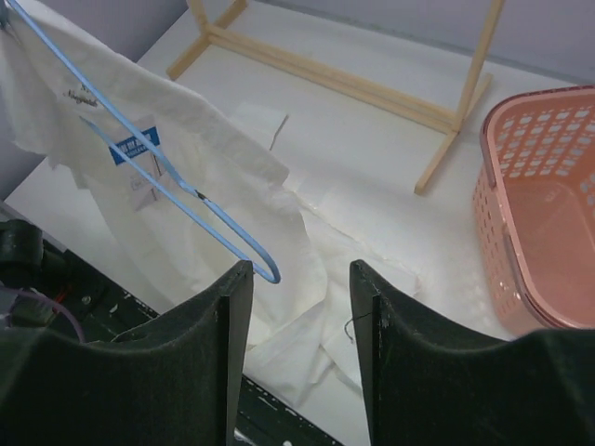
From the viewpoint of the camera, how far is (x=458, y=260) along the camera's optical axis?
541mm

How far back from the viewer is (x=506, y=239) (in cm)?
38.3

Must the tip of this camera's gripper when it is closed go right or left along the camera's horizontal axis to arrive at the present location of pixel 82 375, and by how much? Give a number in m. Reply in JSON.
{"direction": "left", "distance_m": 0.024}

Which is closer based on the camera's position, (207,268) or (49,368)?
(49,368)

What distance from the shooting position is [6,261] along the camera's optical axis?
1.641 feet

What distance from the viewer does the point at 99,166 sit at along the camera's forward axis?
349 mm

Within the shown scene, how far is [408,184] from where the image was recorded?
60.6cm

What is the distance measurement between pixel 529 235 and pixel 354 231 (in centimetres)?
25.7

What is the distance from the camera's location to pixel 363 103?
691 mm

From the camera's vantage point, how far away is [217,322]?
0.288 feet

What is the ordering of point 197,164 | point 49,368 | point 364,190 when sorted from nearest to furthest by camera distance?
point 49,368 → point 197,164 → point 364,190

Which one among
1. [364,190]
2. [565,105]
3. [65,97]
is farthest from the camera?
[364,190]

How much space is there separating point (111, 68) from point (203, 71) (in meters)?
0.568

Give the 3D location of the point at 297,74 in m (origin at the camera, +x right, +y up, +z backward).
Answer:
(-0.014, 0.314, -0.746)

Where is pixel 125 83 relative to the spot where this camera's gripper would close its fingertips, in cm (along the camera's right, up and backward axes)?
(-14.4, 13.4, -14.5)

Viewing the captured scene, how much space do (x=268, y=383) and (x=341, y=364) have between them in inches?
4.15

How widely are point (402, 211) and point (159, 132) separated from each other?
1.281ft

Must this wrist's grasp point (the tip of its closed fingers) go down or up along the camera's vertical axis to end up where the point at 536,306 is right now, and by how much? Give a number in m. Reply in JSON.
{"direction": "down", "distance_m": 0.058}

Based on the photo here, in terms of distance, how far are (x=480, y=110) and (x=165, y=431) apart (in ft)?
2.345

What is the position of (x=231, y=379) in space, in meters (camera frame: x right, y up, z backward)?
(-0.021, -0.043, -0.104)

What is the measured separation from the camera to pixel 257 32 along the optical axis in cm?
82.7

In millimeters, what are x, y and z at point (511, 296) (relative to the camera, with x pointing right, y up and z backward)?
(236, -78, -411)

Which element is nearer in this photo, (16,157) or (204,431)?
(204,431)

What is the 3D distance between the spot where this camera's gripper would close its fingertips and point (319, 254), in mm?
429

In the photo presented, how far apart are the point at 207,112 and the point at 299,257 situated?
23.5cm

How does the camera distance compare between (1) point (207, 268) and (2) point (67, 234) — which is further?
(2) point (67, 234)

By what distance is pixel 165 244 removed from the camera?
0.429m
